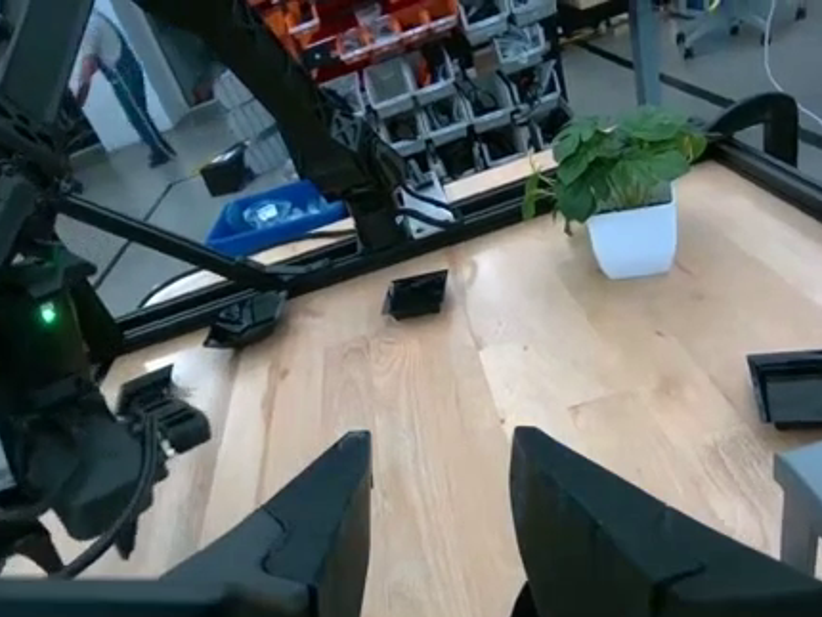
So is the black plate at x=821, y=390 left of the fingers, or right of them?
right
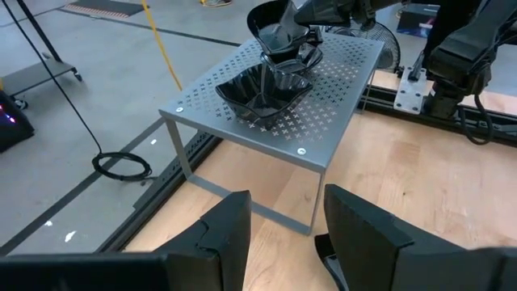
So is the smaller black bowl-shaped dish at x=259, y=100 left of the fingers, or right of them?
left
